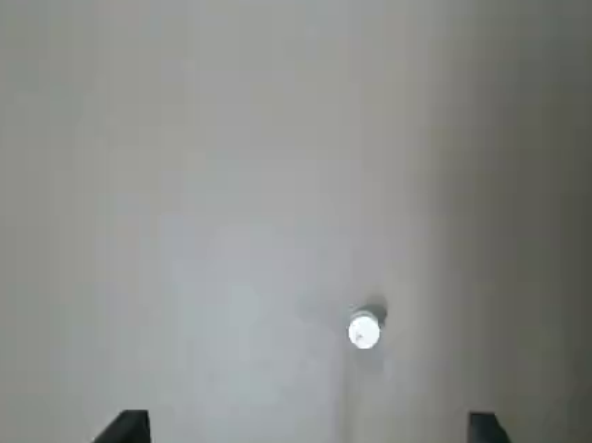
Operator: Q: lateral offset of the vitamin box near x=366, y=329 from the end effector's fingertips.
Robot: right: 1.1 inches
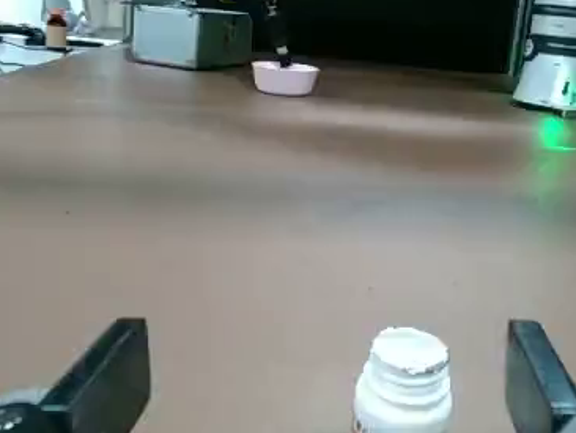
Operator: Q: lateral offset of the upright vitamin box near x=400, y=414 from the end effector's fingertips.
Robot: right: 0.8 inches
